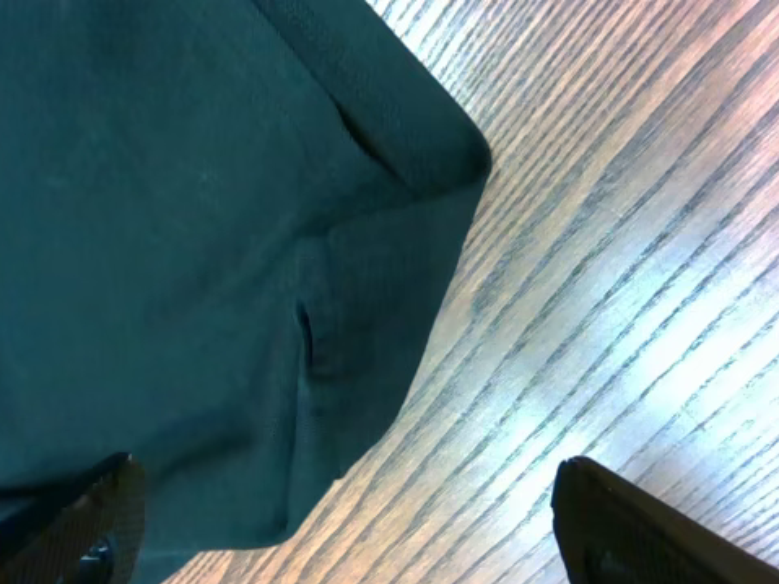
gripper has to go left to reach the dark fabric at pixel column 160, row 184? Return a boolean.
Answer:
True
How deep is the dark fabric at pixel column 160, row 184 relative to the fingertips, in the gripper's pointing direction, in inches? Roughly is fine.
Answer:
Approximately 4 inches.
